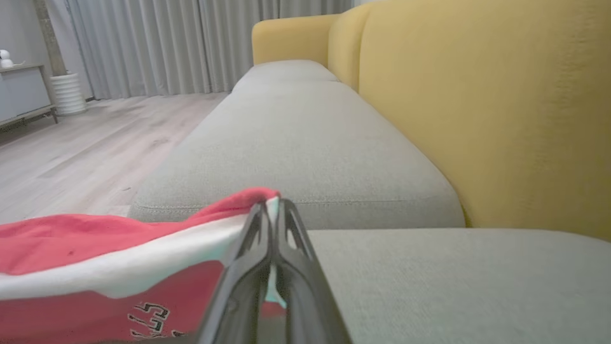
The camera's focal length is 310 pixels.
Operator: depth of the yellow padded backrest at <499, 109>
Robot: 464 millimeters
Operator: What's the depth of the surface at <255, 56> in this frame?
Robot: 2650 millimeters
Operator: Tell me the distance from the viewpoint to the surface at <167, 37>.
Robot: 3318 millimeters
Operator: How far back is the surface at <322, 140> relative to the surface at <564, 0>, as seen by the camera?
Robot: 264 millimeters
